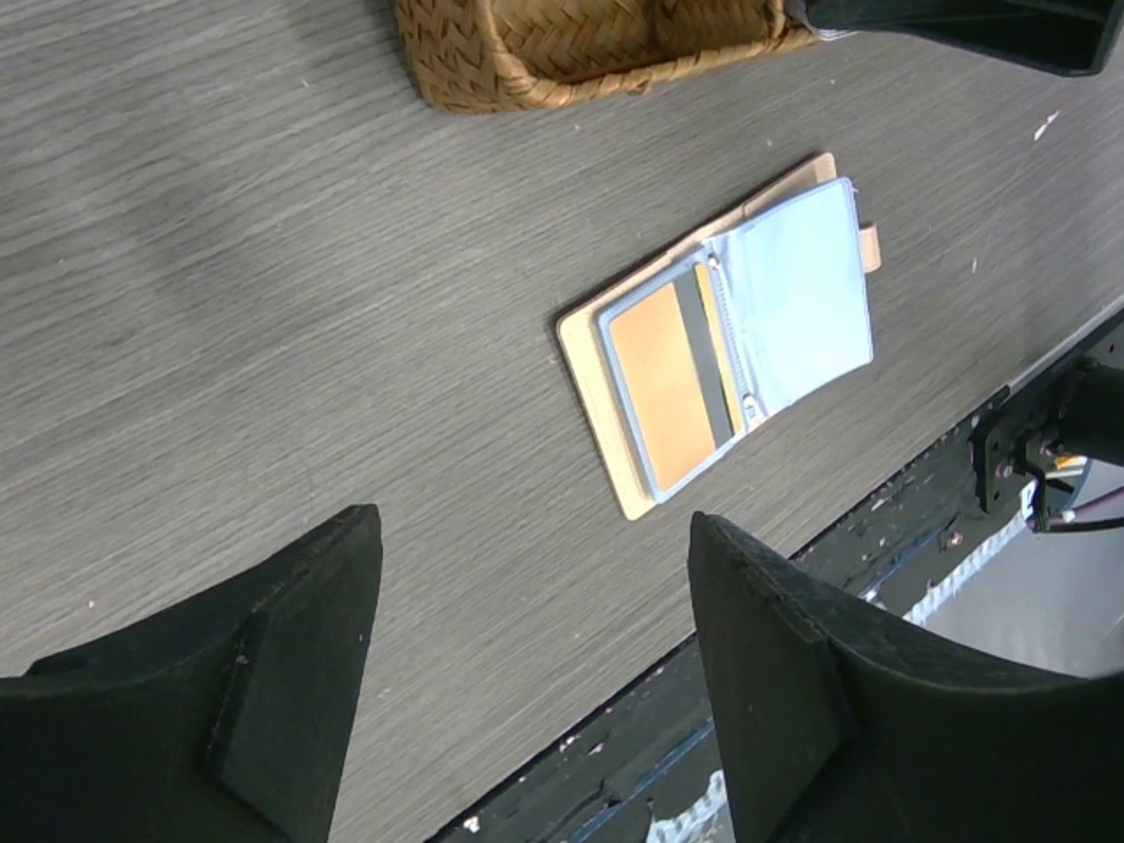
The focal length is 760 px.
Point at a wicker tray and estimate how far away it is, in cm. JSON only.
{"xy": [504, 53], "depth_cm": 19.3}
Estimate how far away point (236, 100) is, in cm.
21.5
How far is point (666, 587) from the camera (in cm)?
36.9
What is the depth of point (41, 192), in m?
0.197
